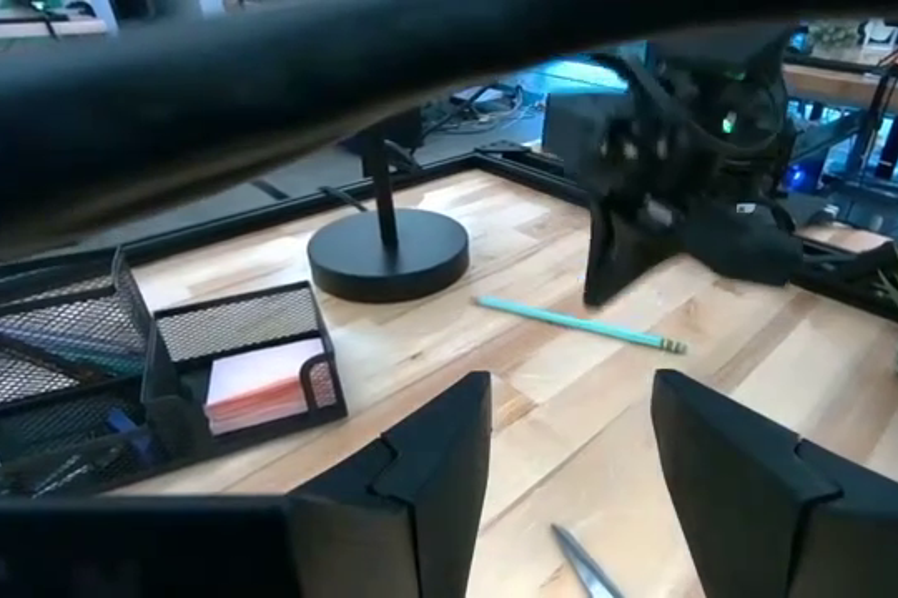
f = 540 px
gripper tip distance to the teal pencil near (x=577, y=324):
34.1 cm
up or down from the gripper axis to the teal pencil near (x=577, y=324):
down
